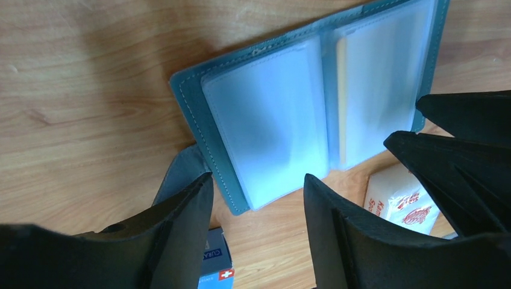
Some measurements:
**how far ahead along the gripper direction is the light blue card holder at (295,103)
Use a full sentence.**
To be level with the light blue card holder, the gripper must still advance 2.4cm.

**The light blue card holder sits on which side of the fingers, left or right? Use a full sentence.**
In this image, the light blue card holder sits on the gripper's right.

